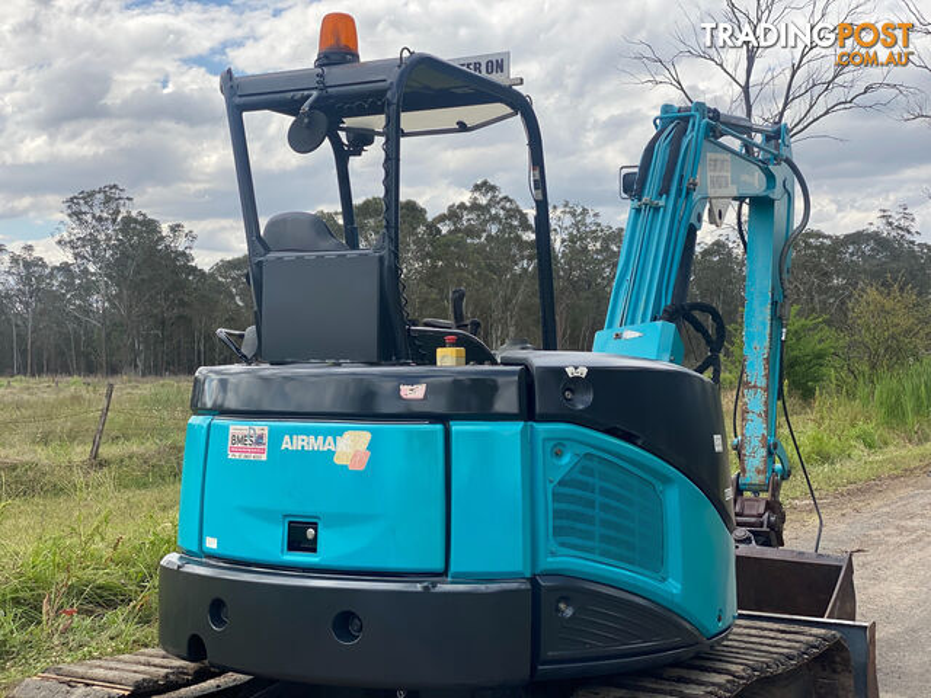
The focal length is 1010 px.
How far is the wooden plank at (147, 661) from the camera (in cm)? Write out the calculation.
Edges: (106, 660), (199, 663)
Actual size ≈ 31.5 cm
Size in pixels = √((199 - 106)² + (663 - 660)²) = 93 px
Depth = focal length × actual size / size in pixels = 1010 × 31.5 / 93 = 342.1 cm
